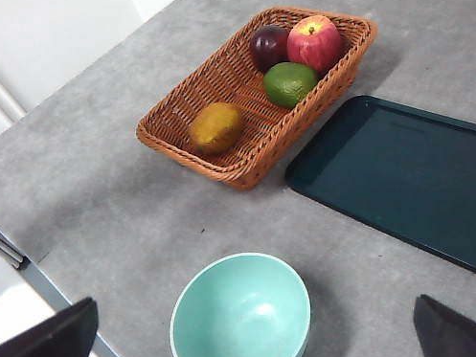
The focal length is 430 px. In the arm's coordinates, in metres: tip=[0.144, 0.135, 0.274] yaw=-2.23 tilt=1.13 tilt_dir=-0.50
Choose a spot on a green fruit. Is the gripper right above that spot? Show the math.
Green fruit: pixel (288, 81)
Going straight down, the gripper lands: below the image
Offset right in the image: about -0.019 m
Offset up in the image: about 0.403 m
Image right, in the arm's axes = (cos(yaw), sin(yaw)) = (cos(-2.23), sin(-2.23)) = (-0.612, -0.790)
Image up, in the arm's axes = (-sin(yaw), cos(yaw)) = (0.790, -0.612)
Move = offset right * image right + offset up * image up = -0.019 * (-0.612, -0.790) + 0.403 * (0.790, -0.612) = (0.330, -0.232) m
Target = tip + move = (0.144, 0.135) + (0.330, -0.232) = (0.474, -0.097) m
Length of the move = sqrt(0.330^2 + (-0.232)^2) = 0.403 m
Lined up (within 0.02 m)? 0.403 >= 0.02, so no
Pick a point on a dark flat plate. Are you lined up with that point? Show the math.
Dark flat plate: pixel (430, 184)
Going straight down, the gripper lands: below the image
Offset right in the image: about 0.106 m
Offset up in the image: about 0.250 m
Image right, in the arm's axes = (cos(yaw), sin(yaw)) = (cos(-2.23), sin(-2.23)) = (-0.612, -0.790)
Image up, in the arm's axes = (-sin(yaw), cos(yaw)) = (0.790, -0.612)
Move = offset right * image right + offset up * image up = 0.106 * (-0.612, -0.790) + 0.250 * (0.790, -0.612) = (0.133, -0.237) m
Target = tip + move = (0.144, 0.135) + (0.133, -0.237) = (0.277, -0.102) m
Length of the move = sqrt(0.133^2 + (-0.237)^2) = 0.272 m
Lined up (within 0.02 m)? 0.272 >= 0.02, so no
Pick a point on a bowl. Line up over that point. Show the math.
Bowl: pixel (240, 323)
Going straight down, the gripper lands: below the image
Offset right in the image: about -0.093 m
Offset up in the image: about 0.125 m
Image right, in the arm's axes = (cos(yaw), sin(yaw)) = (cos(-2.23), sin(-2.23)) = (-0.612, -0.790)
Image up, in the arm's axes = (-sin(yaw), cos(yaw)) = (0.790, -0.612)
Move = offset right * image right + offset up * image up = -0.093 * (-0.612, -0.790) + 0.125 * (0.790, -0.612) = (0.156, -0.003) m
Target = tip + move = (0.144, 0.135) + (0.156, -0.003) = (0.300, 0.132) m
Length of the move = sqrt(0.156^2 + (-0.003)^2) = 0.156 m
Already lined up (within 0.02 m)? 0.156 >= 0.02, so no
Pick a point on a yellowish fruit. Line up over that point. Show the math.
Yellowish fruit: pixel (215, 126)
Going straight down, the gripper lands: below the image
Offset right in the image: about -0.111 m
Offset up in the image: about 0.354 m
Image right, in the arm's axes = (cos(yaw), sin(yaw)) = (cos(-2.23), sin(-2.23)) = (-0.612, -0.790)
Image up, in the arm's axes = (-sin(yaw), cos(yaw)) = (0.790, -0.612)
Move = offset right * image right + offset up * image up = -0.111 * (-0.612, -0.790) + 0.354 * (0.790, -0.612) = (0.348, -0.129) m
Target = tip + move = (0.144, 0.135) + (0.348, -0.129) = (0.492, 0.006) m
Length of the move = sqrt(0.348^2 + (-0.129)^2) = 0.371 m
Already lined up (within 0.02 m)? 0.371 >= 0.02, so no
